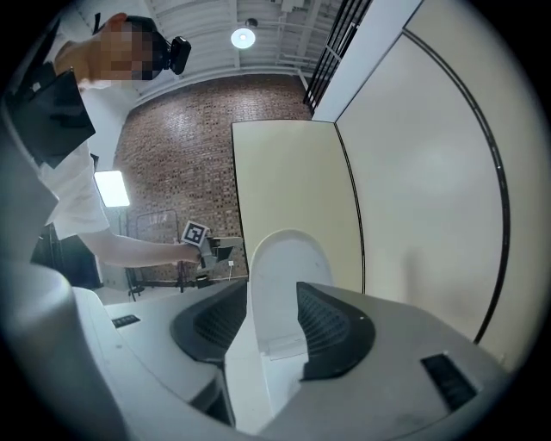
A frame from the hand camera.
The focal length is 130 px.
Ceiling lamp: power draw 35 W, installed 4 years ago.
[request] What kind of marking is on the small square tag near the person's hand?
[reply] A black-and-white blocky code pattern
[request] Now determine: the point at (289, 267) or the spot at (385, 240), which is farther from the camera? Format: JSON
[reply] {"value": "spot at (385, 240)"}
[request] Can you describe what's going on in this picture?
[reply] A wide-angle gripper camera looks out past two dark fingers at a long white rounded object and pale panels, while a person in a white top with gear on their head holds a device at the left.
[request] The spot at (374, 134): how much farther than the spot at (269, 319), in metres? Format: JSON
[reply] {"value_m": 0.136}
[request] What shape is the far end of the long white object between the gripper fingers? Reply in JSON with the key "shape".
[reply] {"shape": "rounded"}
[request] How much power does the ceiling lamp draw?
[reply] 35 W
